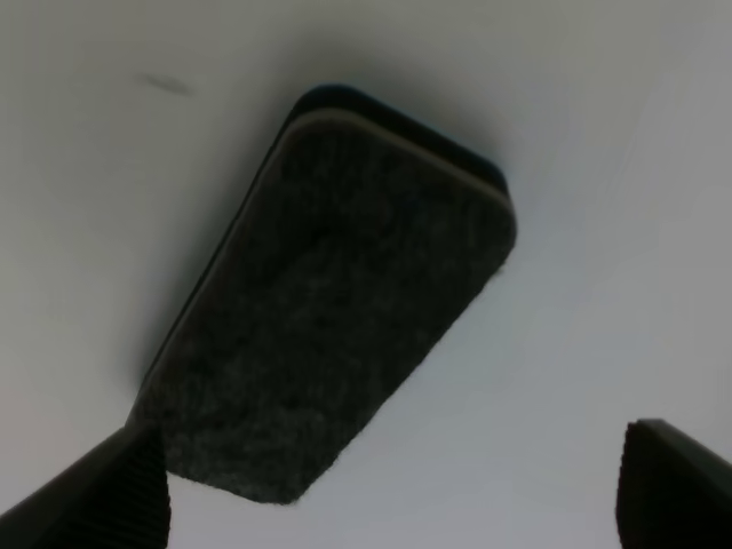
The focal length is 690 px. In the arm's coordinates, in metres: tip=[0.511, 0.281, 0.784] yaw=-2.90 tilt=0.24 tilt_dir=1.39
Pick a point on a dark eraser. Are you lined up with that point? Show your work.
Dark eraser: pixel (370, 229)
Going straight down, the gripper lands at: (402, 314)
Gap right in the image ≈ -0.007 m
Gap up in the image ≈ 0.022 m
Image right, in the arm's axes = (cos(yaw), sin(yaw)) = (cos(-2.90), sin(-2.90)) = (-0.971, -0.239)
Image up, in the arm's axes = (-sin(yaw), cos(yaw)) = (0.239, -0.971)
Move = gap right × image right + gap up × image up = -0.007 × (-0.971, -0.239) + 0.022 × (0.239, -0.971) = (0.012, -0.020) m
New position = tip + move = (0.511, 0.281) + (0.012, -0.020) = (0.523, 0.261) m
Length of the move = √(0.012² + (-0.020)²) = 0.023 m
Lined up (within 0.02 m)? 0.023 ≥ 0.02, so no
